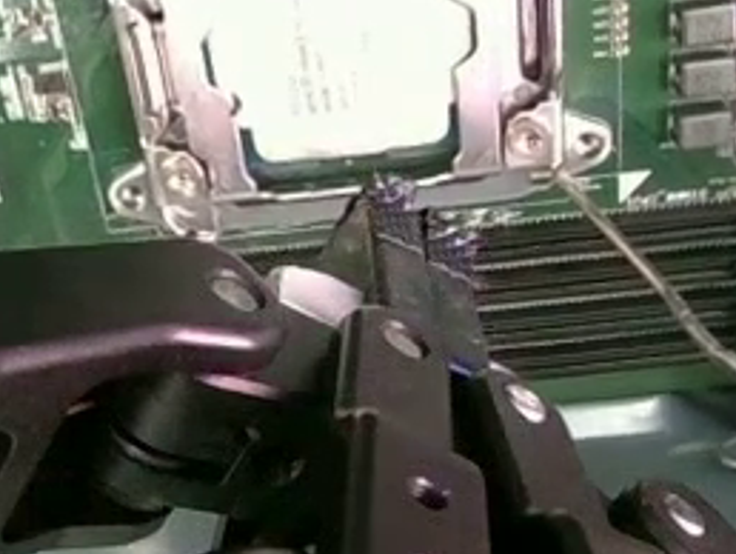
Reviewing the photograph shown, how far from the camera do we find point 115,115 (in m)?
0.228

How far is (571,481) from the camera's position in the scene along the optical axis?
4.47 inches

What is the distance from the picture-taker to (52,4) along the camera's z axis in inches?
8.55

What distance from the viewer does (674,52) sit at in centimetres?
22.3

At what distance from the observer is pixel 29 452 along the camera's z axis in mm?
94

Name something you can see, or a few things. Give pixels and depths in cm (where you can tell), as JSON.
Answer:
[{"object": "cpu", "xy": [340, 47], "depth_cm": 21.4}, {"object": "thin wire lever", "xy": [651, 275]}]

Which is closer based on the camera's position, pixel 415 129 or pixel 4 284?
pixel 4 284

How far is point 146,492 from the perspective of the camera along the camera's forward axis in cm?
10.7

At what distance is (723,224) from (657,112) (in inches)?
1.09

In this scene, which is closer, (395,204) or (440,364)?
(440,364)

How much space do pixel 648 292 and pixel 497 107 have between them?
0.186 ft

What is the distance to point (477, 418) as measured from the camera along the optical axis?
11.9 cm

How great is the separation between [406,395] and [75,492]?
1.28 inches

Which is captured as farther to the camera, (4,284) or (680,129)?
(680,129)

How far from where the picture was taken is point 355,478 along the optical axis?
0.293 ft

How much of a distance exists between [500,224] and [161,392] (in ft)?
0.479

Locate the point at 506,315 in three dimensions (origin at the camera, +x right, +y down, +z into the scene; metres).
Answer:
(0.030, 0.009, 0.248)

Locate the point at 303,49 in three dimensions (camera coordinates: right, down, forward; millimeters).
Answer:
(-12, -42, 214)
